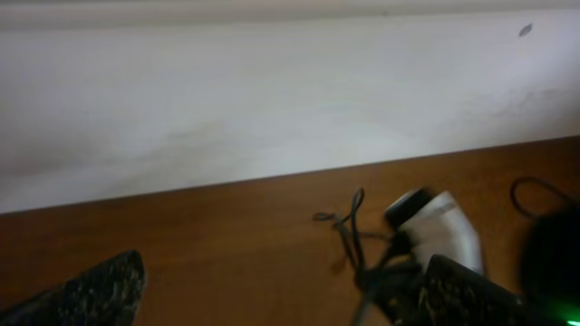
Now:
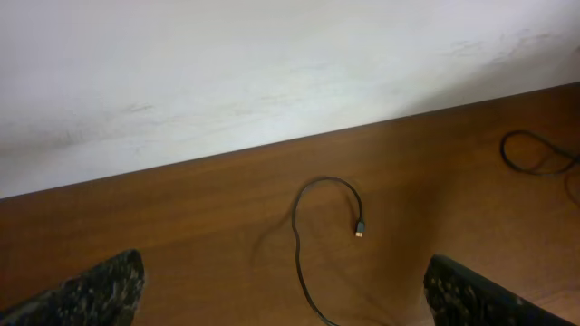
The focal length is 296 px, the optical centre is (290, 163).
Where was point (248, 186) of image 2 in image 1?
[266, 213]
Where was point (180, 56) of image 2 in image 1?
[221, 93]
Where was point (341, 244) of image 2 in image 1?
[351, 277]
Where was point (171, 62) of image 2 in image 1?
[212, 98]
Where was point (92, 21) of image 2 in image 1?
[154, 61]
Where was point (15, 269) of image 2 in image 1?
[44, 275]
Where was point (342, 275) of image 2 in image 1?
[351, 307]
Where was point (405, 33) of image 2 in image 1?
[421, 84]
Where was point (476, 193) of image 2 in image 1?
[485, 236]
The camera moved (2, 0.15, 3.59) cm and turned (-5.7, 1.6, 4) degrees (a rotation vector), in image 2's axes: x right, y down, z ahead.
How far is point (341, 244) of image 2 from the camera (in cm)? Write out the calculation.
Same point in image 1: (351, 277)
Lens distortion: small
With the camera's turn undone = (351, 277) rotated by (5.7, -1.6, -4) degrees = (347, 240)
Shift in x = 347 - 341 = 6 px, too small to triangulate
Estimated depth: about 52.5 cm
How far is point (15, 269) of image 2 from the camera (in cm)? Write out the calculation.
Same point in image 1: (44, 275)
Lens distortion: small
With the camera's turn undone = (44, 275) rotated by (5.7, -1.6, -4) degrees = (46, 261)
Shift in x = 46 - 15 = 31 px
Pixels from centre = 46 - 290 = -244 px
Depth = (focal length * move right - pixels from centre * move ahead) / shift = (296 * 2 - (-244) * 3.59) / 31 = (592 - (-875.96)) / 31 = 1467.96 / 31 = 47.4 cm
